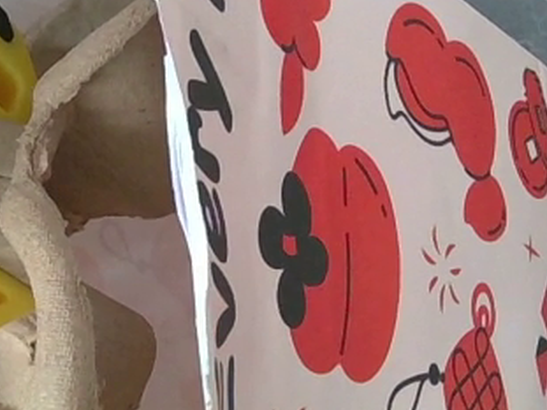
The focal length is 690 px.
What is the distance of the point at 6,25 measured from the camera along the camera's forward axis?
14.5 cm

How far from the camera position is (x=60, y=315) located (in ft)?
0.32

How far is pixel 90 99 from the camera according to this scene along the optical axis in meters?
0.13

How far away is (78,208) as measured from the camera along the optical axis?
0.528 feet

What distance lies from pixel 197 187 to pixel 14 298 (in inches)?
2.41

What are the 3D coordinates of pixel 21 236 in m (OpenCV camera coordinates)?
(-0.039, 0.005, 0.105)

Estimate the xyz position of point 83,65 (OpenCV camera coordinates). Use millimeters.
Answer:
(-33, -24, 119)

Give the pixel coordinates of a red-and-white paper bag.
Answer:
(389, 210)

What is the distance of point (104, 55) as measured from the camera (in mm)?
121

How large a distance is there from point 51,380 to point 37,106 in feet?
0.16

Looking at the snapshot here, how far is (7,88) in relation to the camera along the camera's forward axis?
0.14 m

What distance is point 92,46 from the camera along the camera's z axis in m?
0.12

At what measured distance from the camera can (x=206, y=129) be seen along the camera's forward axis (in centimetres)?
9.5
